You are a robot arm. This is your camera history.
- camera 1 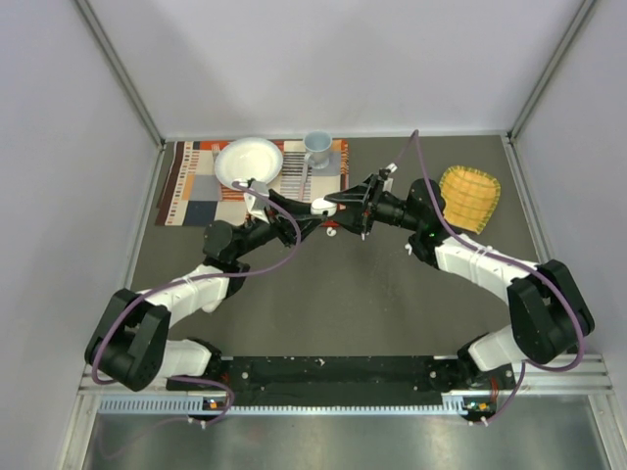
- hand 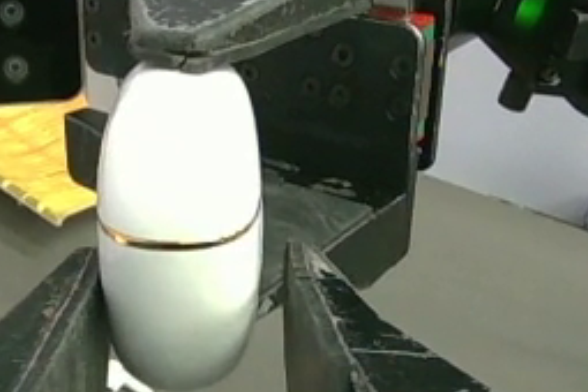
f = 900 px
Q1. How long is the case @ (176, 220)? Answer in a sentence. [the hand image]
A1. Measured along its longest side, the case @ (176, 220) is about 4.5 centimeters.

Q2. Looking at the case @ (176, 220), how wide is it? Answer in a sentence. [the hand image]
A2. The estimated width of the case @ (176, 220) is 2.2 centimeters.

